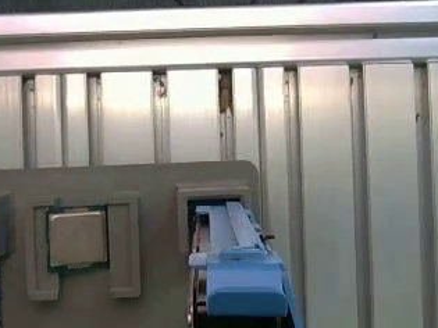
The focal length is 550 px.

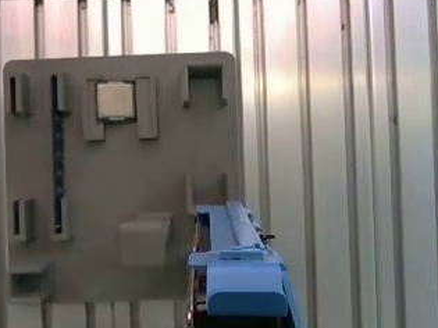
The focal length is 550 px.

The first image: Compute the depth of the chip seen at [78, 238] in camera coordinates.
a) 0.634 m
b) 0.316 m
b) 0.316 m
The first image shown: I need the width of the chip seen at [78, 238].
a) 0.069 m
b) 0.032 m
b) 0.032 m
